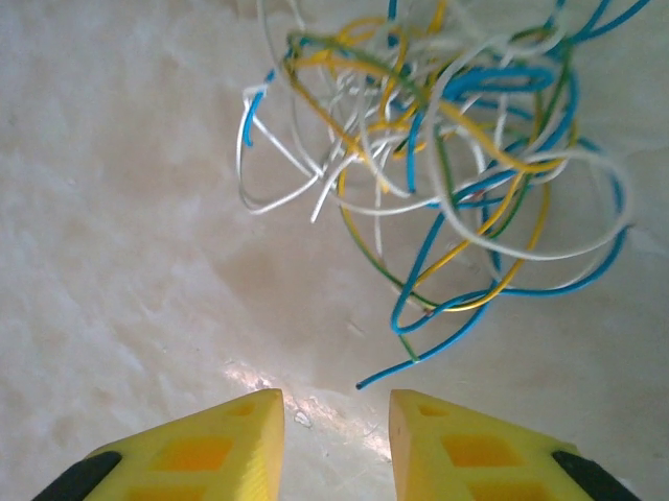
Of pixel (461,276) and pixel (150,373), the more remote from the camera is pixel (150,373).
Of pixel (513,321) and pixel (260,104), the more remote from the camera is pixel (260,104).
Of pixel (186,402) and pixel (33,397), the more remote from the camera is pixel (33,397).
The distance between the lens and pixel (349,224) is 15 cm.
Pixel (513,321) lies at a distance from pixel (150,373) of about 14 cm.
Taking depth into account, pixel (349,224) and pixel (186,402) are 10 cm apart.
